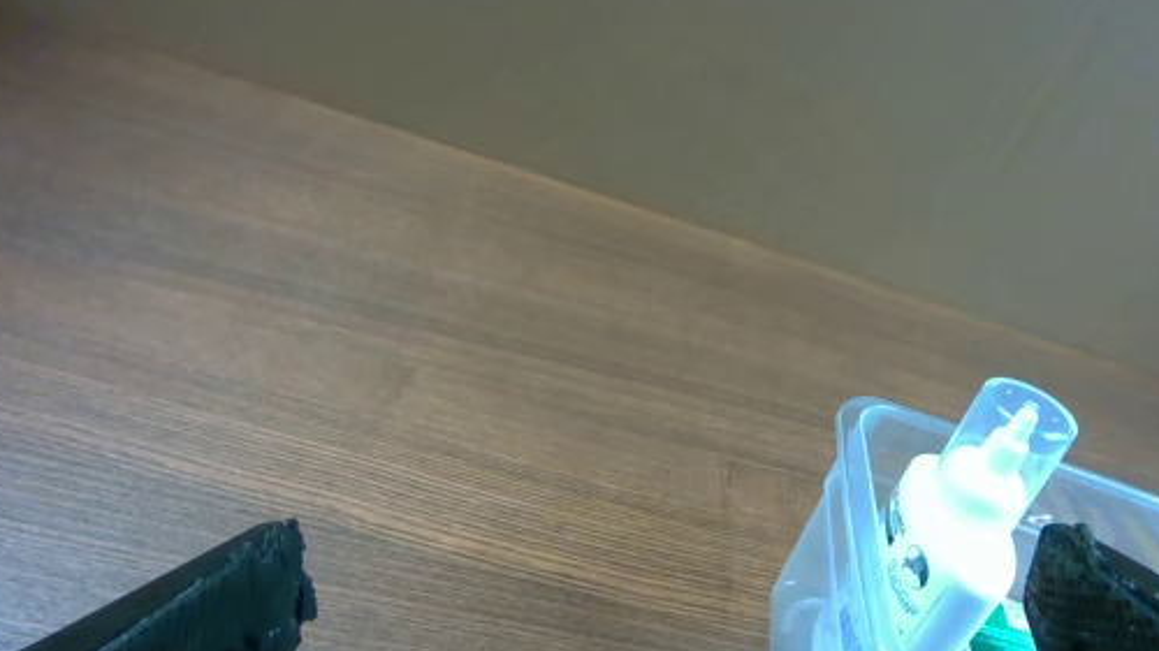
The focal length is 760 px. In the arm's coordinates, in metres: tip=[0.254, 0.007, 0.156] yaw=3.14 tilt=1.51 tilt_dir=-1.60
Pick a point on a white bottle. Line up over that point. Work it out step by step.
White bottle: pixel (965, 492)
Where the gripper would land: below the image
Error right in the image: about 0.114 m
Error up in the image: about 0.101 m
Image right, in the arm's axes = (cos(yaw), sin(yaw)) = (cos(3.14), sin(3.14)) = (-1.000, 0.002)
Image up, in the arm's axes = (-sin(yaw), cos(yaw)) = (-0.002, -1.000)
Move = error right * image right + error up * image up = 0.114 * (-1.000, 0.002) + 0.101 * (-0.002, -1.000) = (-0.114, -0.101) m
New position = tip + move = (0.254, 0.007) + (-0.114, -0.101) = (0.140, -0.094) m
Distance to move = sqrt((-0.114)^2 + (-0.101)^2) = 0.152 m
Lined up to begin with (within 0.02 m)? 0.152 >= 0.02, so no
